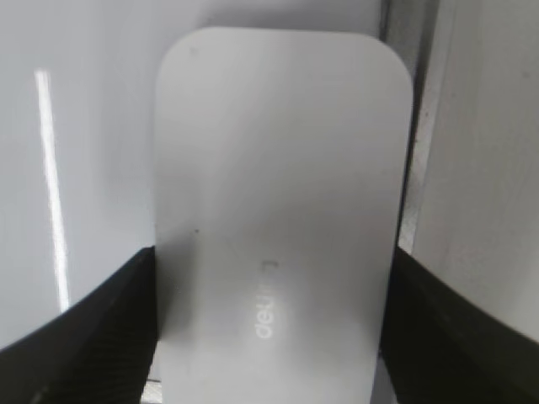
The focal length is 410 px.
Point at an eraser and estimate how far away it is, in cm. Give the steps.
Pixel: (274, 227)
Opposite edges: (156, 215), (397, 215)
Size in pixels = 397 − 156 = 241 px
Real size ≈ 5.8 cm
Depth = focal length × real size ÷ size in pixels = 410 × 5.8 ÷ 241 = 9.9 cm
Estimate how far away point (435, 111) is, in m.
0.126
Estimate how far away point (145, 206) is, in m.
0.141
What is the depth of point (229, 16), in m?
0.121
